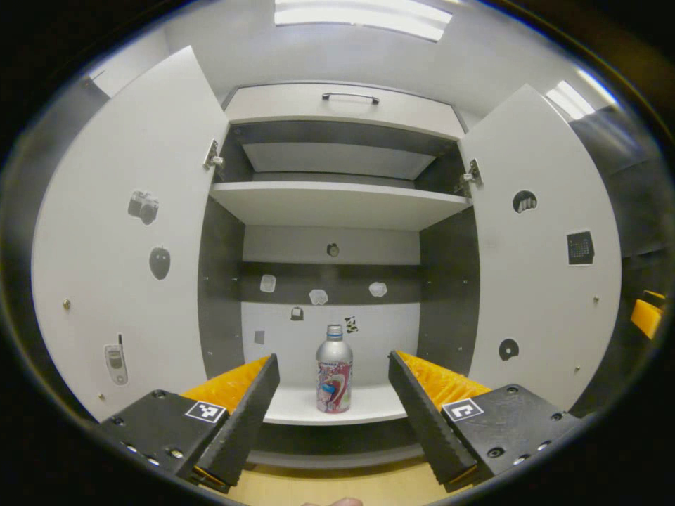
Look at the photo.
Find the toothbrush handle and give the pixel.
no toothbrush handle in this image
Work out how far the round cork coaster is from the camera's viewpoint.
not visible
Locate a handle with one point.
349,95
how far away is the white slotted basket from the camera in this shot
not visible
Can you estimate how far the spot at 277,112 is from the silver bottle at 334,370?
0.518m
